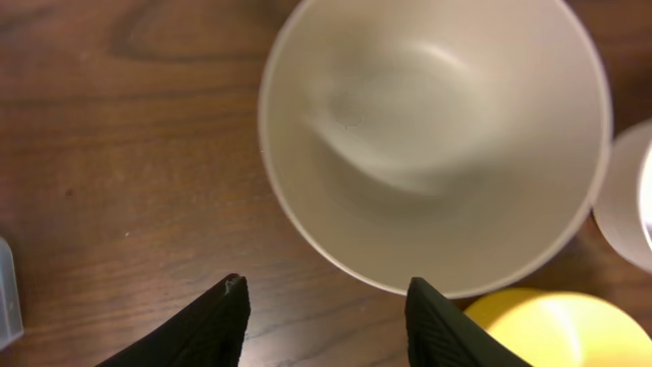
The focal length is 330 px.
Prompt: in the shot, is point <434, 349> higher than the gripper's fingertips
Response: no

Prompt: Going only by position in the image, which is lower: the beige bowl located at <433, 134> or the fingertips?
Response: the fingertips

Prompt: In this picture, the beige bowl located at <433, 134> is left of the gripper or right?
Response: right

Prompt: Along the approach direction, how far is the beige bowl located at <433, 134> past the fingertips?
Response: 14.5 centimetres

